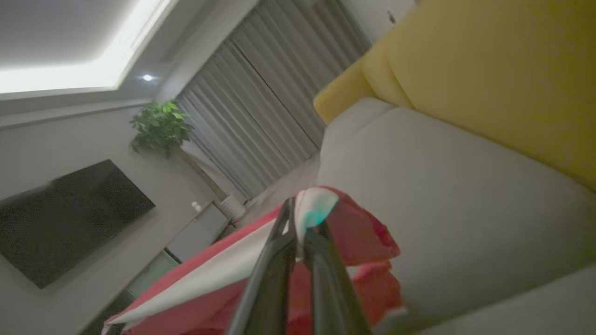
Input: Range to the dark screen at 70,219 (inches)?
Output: 74.5 in
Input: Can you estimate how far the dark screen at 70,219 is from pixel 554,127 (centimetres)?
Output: 284.3 cm
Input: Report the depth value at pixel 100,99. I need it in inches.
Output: 111.0 in
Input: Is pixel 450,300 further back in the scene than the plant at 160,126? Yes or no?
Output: No
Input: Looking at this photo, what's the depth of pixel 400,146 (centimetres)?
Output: 75.4 cm
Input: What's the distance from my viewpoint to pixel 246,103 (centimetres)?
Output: 353.1 cm
